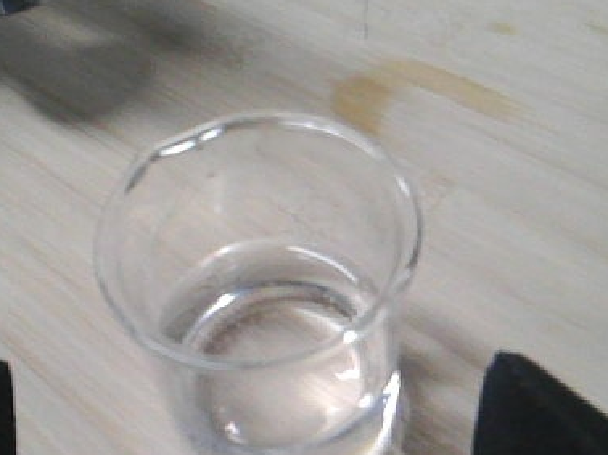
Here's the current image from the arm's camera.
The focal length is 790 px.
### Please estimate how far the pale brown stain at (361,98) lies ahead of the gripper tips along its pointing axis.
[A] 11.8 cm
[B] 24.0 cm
A

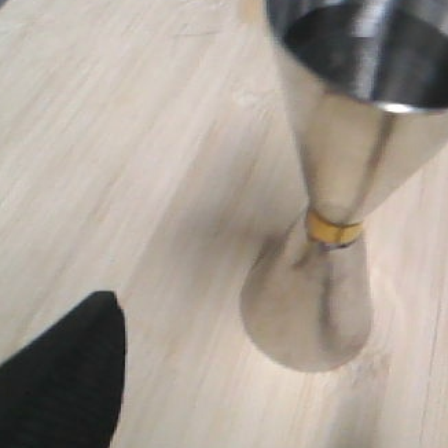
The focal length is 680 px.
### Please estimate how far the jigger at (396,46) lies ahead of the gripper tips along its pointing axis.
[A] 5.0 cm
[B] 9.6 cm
A

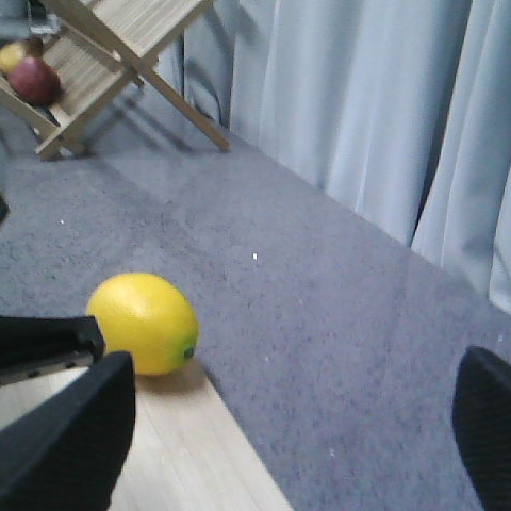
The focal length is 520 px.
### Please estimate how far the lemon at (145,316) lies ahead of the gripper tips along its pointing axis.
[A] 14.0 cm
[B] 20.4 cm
B

